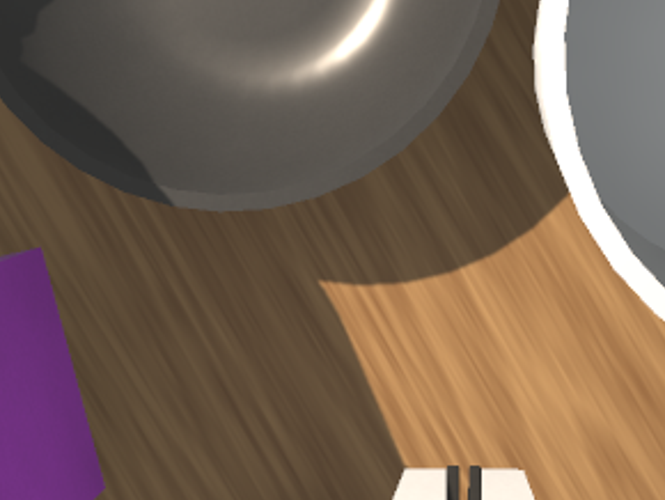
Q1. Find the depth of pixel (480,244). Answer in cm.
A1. The depth is 25.9 cm.

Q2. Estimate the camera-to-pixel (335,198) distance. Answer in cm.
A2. Approximately 26.1 cm.

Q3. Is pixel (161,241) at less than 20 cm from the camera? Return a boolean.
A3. False

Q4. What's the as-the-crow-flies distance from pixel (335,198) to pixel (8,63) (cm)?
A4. Roughly 6.5 cm.

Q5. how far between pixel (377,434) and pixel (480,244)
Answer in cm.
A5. Around 4.3 cm, point to point.

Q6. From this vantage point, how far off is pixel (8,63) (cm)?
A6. About 24.1 cm from the camera.

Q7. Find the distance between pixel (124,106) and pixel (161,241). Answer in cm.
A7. Looks like 3.0 cm.

